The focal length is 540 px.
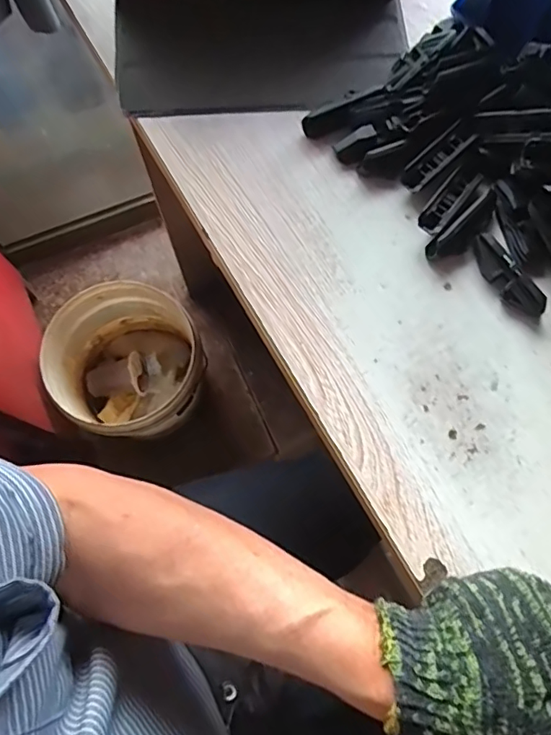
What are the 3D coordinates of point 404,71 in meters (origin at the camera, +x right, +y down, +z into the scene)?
(0.106, -0.241, 0.436)

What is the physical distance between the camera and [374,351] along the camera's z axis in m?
0.396

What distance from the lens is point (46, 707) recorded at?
0.886ft

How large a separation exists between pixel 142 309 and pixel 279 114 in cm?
67.3

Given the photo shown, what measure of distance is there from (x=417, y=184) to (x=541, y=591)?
0.970 ft

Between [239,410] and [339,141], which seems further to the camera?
[239,410]

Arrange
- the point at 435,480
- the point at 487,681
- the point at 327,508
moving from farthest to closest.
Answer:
the point at 327,508 > the point at 435,480 > the point at 487,681

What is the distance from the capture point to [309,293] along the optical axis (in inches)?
16.11

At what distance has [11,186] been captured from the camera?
1257 mm

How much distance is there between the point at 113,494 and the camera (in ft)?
1.050

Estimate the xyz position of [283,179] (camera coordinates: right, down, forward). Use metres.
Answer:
(0.007, -0.155, 0.444)

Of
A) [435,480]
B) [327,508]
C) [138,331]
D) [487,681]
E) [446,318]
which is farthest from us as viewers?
[138,331]

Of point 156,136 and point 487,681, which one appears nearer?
point 487,681

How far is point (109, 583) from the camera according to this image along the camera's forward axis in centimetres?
30.8

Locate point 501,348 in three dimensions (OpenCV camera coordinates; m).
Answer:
(0.169, -0.014, 0.398)

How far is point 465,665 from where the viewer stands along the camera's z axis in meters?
0.265

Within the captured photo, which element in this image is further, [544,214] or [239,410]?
[239,410]

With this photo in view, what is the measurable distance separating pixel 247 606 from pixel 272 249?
25.2cm

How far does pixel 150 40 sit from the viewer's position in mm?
459

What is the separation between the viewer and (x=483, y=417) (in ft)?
1.252

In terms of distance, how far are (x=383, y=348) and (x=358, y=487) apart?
0.103m

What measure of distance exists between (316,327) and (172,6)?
1.007ft

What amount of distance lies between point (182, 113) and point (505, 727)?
0.468 metres
